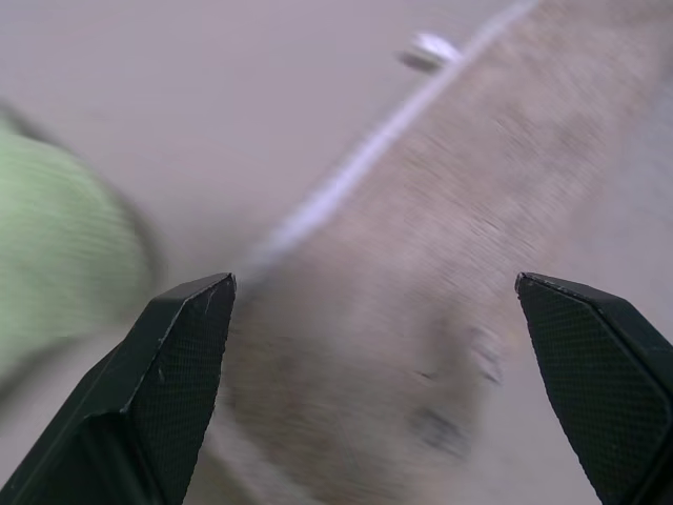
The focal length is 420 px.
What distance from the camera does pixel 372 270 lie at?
17.0cm

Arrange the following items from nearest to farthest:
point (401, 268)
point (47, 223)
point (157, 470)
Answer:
point (157, 470) → point (47, 223) → point (401, 268)

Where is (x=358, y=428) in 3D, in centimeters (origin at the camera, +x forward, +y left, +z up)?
(13.5, -0.7, -5.7)

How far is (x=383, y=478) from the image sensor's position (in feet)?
0.418

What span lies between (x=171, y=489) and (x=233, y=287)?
0.050m

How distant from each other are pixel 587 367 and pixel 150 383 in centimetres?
7.4

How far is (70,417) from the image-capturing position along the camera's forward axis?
2.23 inches

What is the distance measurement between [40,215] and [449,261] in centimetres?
14.5

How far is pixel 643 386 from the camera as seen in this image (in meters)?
0.061

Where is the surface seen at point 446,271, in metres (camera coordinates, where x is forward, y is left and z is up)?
(0.170, -0.045, -0.007)

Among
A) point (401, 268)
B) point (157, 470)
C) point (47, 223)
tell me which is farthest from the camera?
point (401, 268)

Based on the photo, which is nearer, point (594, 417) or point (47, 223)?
point (594, 417)

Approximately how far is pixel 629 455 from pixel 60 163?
0.167 metres

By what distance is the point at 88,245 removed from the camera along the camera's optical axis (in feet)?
0.441

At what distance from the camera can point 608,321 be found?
71mm

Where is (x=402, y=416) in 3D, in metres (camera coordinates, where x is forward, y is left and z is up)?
(0.138, -0.022, -0.054)

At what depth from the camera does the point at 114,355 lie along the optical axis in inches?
2.55

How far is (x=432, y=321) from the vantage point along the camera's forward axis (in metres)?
0.159

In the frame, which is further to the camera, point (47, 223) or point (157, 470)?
point (47, 223)

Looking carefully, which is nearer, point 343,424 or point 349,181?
point 343,424

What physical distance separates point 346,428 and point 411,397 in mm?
25

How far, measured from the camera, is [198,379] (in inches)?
3.02

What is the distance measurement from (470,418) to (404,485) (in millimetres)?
31
